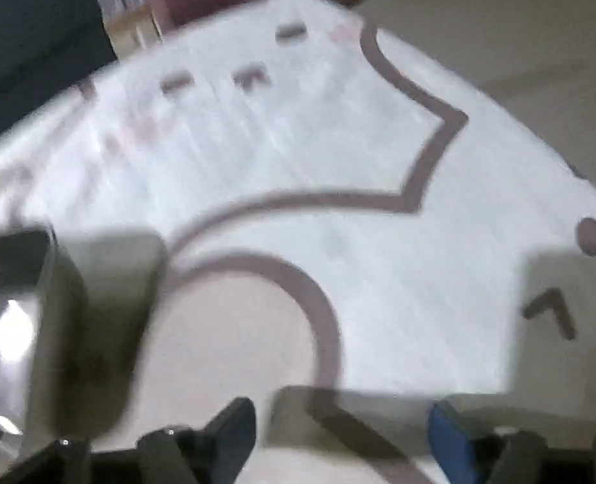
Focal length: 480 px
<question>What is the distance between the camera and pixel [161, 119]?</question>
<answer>approx. 29.3cm</answer>
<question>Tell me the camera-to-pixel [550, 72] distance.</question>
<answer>approx. 140.6cm</answer>
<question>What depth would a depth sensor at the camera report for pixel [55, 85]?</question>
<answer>approx. 86.6cm</answer>
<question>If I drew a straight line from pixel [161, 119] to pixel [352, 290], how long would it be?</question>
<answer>approx. 17.7cm</answer>
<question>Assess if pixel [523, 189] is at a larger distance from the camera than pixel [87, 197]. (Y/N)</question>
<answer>N</answer>
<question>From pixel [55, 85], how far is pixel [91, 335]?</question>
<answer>approx. 85.6cm</answer>
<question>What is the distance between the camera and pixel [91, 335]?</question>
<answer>approx. 21.1cm</answer>
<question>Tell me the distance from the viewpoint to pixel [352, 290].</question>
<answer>approx. 19.6cm</answer>
